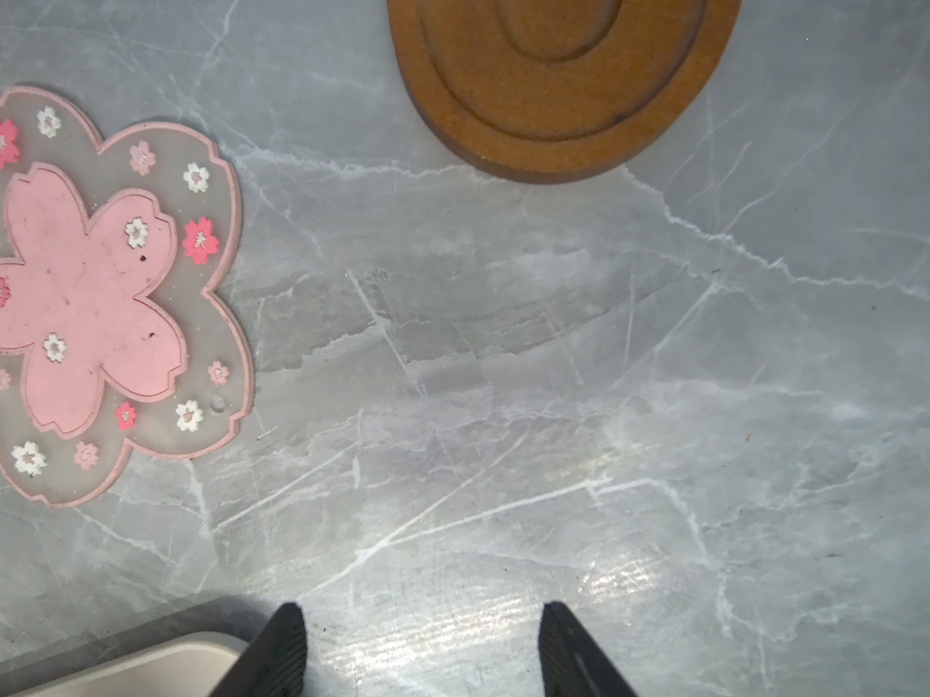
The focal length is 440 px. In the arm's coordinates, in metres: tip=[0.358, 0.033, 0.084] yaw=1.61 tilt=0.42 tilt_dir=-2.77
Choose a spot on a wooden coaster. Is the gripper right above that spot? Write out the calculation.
Wooden coaster: at (546, 87)
Where the gripper would land: (442, 504)
Offset right in the picture ≈ 0.034 m
Offset up in the picture ≈ 0.135 m
Picture right, in the arm's axes = (cos(yaw), sin(yaw)) = (cos(1.61), sin(1.61)) = (-0.039, 0.999)
Picture up, in the arm's axes = (-sin(yaw), cos(yaw)) = (-0.999, -0.039)
Move = offset right × picture right + offset up × picture up = 0.034 × (-0.039, 0.999) + 0.135 × (-0.999, -0.039) = (-0.136, 0.029) m
Goal = tip + move = (0.358, 0.033) + (-0.136, 0.029) = (0.222, 0.062) m
Length of the move = √((-0.136)² + 0.029²) = 0.139 m
Lined up (within 0.02 m)? 0.139 ≥ 0.02, so no
